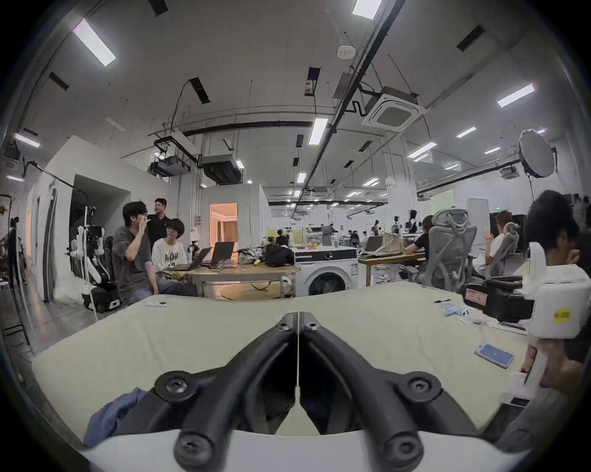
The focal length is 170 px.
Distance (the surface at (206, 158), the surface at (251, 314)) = 5.4 m
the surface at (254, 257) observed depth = 1.6 m
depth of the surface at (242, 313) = 0.9 m
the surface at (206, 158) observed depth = 4.6 m
